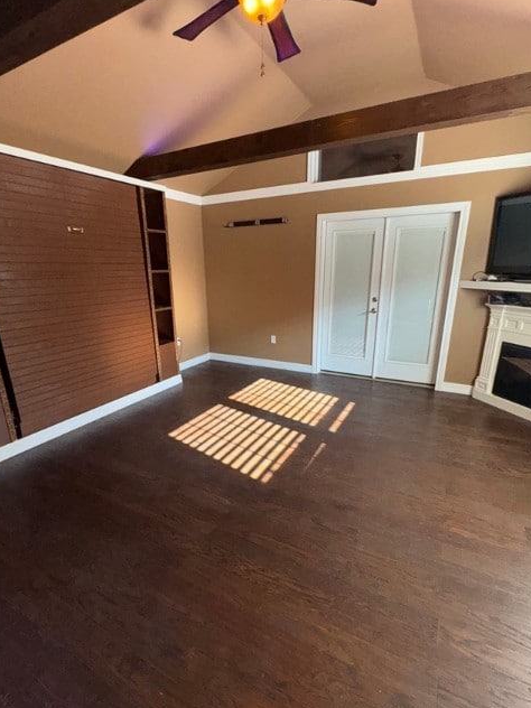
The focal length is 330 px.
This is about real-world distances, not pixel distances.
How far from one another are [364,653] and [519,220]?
12.8ft

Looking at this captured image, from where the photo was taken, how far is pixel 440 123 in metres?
2.49

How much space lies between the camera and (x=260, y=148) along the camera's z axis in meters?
3.08

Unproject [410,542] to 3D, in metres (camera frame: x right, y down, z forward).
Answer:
(0.83, 1.09, 1.90)

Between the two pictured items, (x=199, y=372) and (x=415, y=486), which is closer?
(x=415, y=486)

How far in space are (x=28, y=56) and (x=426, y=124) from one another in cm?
247

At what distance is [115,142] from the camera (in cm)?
334

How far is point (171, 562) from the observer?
1755 millimetres

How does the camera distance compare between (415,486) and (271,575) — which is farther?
(415,486)

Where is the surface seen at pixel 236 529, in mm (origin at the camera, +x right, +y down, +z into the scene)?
(-176, 1076, 1982)

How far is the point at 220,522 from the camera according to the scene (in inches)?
80.2

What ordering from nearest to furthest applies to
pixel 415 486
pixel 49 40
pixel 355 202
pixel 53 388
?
pixel 49 40 → pixel 415 486 → pixel 53 388 → pixel 355 202

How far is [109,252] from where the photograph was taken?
136 inches

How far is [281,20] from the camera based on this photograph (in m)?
2.10

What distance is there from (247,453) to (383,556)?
132 centimetres

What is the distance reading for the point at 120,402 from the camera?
12.2 ft

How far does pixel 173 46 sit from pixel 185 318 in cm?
316

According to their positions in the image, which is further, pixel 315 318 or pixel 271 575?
pixel 315 318

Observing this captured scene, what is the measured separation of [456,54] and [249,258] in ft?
9.83

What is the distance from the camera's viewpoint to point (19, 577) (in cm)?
167

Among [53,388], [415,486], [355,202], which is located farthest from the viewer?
[355,202]

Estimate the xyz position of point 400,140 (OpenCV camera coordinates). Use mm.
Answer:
(1520, -2393, 3962)

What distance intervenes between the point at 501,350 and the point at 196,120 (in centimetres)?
398
